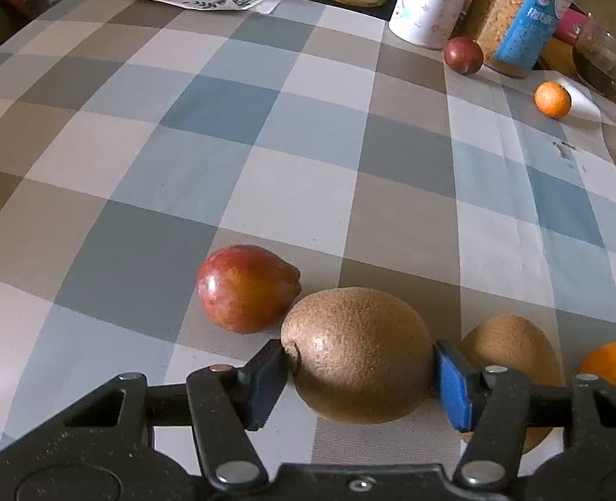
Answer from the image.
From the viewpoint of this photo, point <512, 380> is 0.09m away.
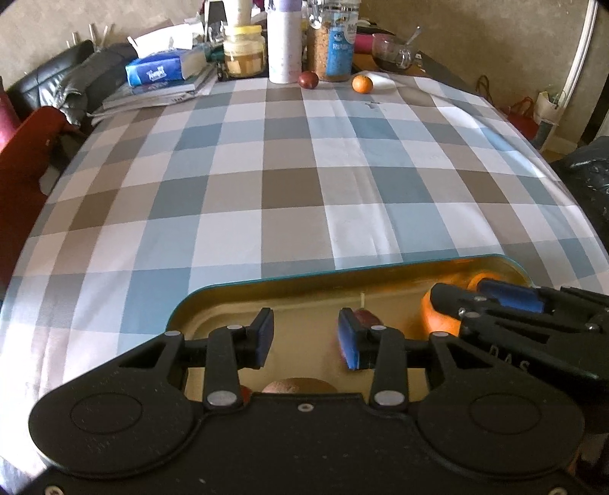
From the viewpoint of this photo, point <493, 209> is 0.29m away.
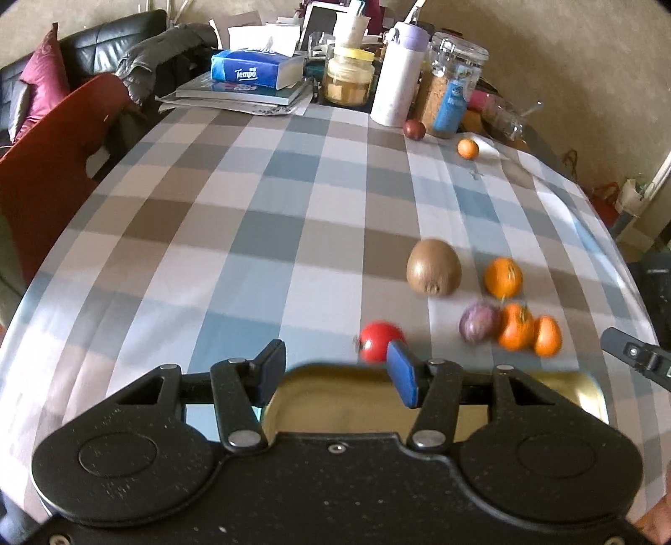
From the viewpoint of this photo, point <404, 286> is 0.29m away.
